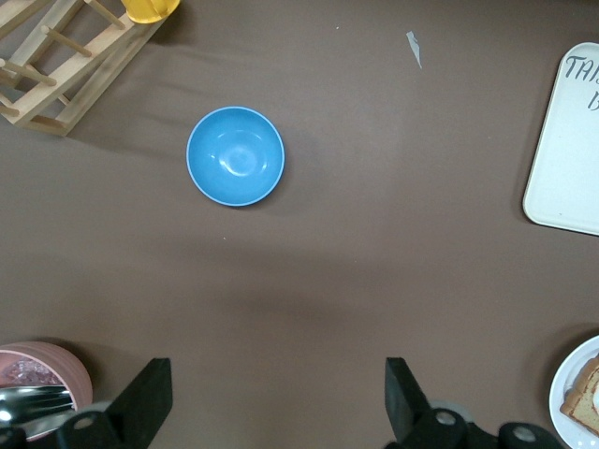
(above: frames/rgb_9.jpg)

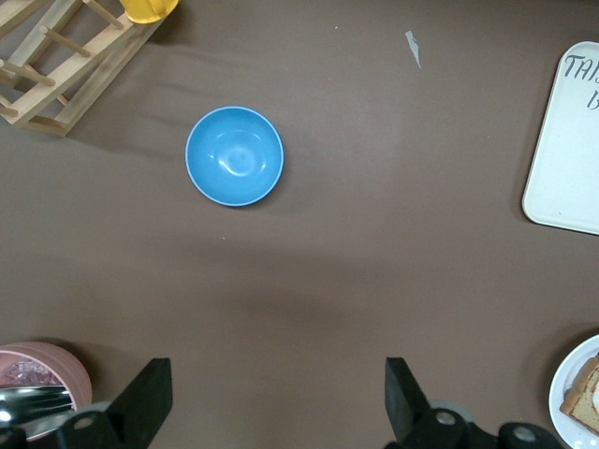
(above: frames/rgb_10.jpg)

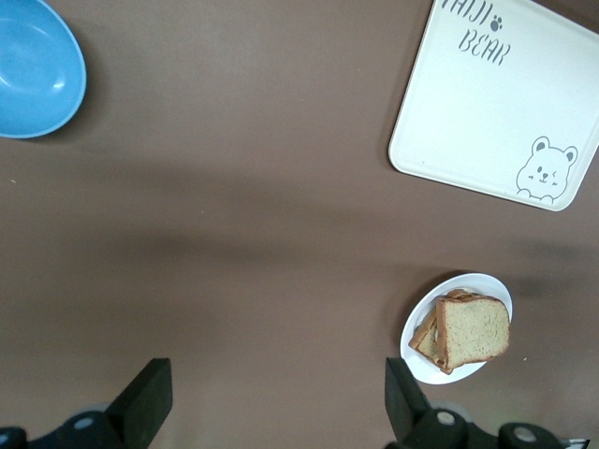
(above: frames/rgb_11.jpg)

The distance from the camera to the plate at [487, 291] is 24.5 inches.
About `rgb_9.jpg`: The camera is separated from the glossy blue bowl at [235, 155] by 21.1 inches.
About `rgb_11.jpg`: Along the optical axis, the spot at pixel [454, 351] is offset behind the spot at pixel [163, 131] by 5.7 inches.
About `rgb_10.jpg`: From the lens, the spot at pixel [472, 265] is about 22.1 inches away.
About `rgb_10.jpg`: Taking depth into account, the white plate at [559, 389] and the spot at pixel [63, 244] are 31.8 inches apart.
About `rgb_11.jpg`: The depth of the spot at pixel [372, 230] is 21.5 inches.
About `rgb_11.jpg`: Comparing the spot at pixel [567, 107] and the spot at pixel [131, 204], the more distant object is the spot at pixel [567, 107].
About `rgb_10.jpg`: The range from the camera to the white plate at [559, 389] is 22.1 inches.
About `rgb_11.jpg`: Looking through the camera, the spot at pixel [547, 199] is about 24.2 inches away.
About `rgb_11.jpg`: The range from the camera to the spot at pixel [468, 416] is 29.7 inches.
